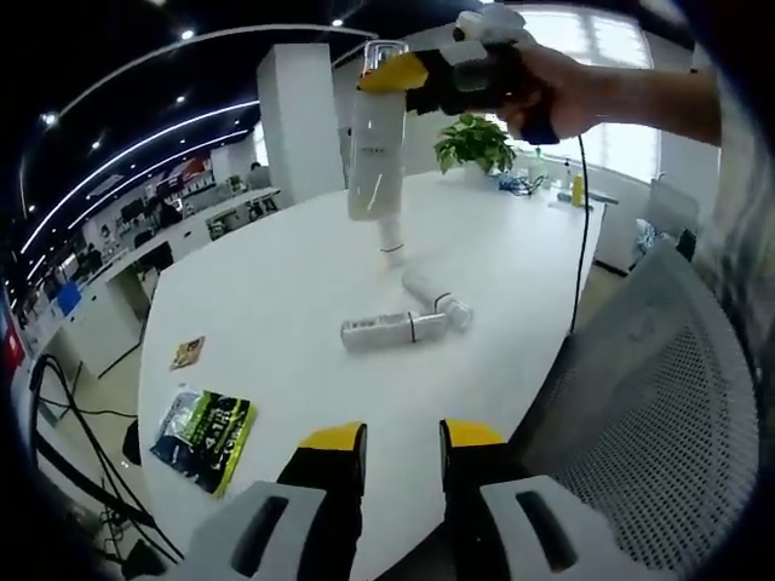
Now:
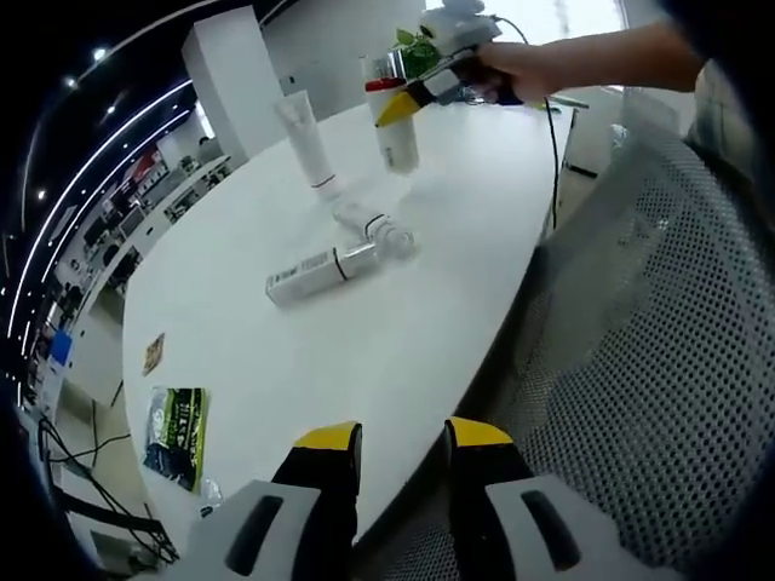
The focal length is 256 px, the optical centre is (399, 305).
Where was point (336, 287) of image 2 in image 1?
[403, 346]
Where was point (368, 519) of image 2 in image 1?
[417, 537]
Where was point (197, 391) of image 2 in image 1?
[245, 403]
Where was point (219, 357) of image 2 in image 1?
[275, 379]
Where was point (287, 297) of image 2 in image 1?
[359, 343]
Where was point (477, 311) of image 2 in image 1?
[519, 382]
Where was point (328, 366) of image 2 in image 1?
[395, 408]
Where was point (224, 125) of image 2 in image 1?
[280, 157]
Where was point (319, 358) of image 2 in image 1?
[386, 401]
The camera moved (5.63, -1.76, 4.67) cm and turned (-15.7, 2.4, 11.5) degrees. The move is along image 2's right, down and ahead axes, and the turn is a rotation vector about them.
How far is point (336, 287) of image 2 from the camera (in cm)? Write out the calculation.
In image 1: (403, 346)
Lens distortion: small
With the camera's turn undone = (403, 346) rotated by (15.7, -2.4, -11.5) degrees = (393, 275)
Parallax in x = 393 - 336 = 57 px
Pixels from centre = 393 - 399 = -6 px
Depth = (focal length * move right - pixels from centre * move ahead) / parallax = (256 * 5.63 - (-6) * 4.67) / 57 = (1441.28 - (-28.02)) / 57 = 1469.3 / 57 = 25.8 cm
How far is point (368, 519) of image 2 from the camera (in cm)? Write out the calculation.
In image 1: (417, 537)
Lens distortion: too large to triangulate
Estimated depth: about 12.3 cm
